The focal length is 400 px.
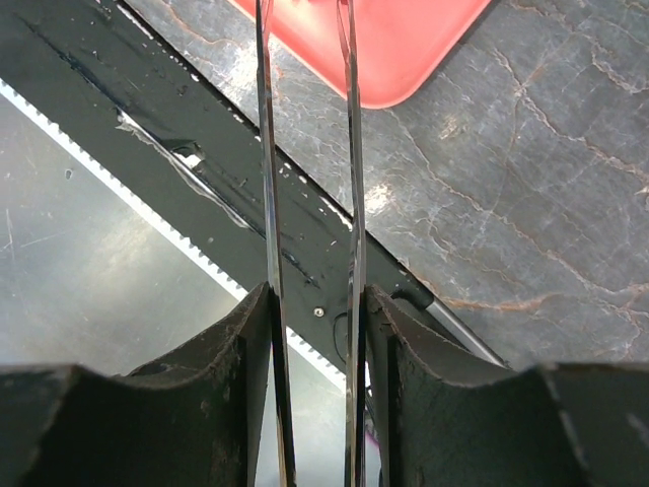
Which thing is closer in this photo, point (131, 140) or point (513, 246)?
point (513, 246)

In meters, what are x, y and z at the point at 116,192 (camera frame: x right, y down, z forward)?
(-0.177, -0.045, 0.338)

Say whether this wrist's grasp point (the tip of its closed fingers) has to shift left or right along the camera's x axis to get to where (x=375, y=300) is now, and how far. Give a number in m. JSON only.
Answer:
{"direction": "right", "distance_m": 0.018}

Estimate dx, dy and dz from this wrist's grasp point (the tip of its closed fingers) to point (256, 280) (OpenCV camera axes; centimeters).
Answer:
(-5.5, 1.3, 19.3)

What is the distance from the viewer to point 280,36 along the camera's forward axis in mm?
257

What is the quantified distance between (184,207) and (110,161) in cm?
7.1

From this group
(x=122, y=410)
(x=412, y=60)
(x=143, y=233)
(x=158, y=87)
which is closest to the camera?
(x=122, y=410)

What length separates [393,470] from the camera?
0.283 ft

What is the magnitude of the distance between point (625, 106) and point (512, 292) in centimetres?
14.1

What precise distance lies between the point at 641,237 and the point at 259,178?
271mm

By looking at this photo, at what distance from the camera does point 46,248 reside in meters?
0.38

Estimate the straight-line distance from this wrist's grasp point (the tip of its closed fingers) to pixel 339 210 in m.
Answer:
0.16

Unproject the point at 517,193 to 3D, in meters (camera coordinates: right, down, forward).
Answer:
(0.134, -0.035, 0.271)

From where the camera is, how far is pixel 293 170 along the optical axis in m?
0.30

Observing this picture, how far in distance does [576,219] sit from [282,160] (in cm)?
21.1

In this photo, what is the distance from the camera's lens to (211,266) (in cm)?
34.8

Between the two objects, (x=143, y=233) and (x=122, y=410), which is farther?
(x=143, y=233)

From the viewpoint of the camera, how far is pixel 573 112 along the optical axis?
0.800ft

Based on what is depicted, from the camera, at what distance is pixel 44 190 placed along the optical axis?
353 millimetres

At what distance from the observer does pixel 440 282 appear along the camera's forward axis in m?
0.31

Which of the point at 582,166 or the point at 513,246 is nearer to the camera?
the point at 582,166

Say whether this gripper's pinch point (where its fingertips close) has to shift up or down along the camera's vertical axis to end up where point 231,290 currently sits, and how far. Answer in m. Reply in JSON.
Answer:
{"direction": "down", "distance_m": 0.023}

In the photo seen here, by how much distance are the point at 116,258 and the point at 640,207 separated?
418 millimetres

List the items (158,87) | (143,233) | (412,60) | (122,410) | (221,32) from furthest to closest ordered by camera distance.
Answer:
(143,233)
(158,87)
(221,32)
(412,60)
(122,410)

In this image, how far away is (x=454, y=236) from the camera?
0.29 metres

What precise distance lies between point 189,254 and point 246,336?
27.1cm

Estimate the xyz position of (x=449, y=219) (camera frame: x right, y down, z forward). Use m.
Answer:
(0.092, -0.018, 0.289)
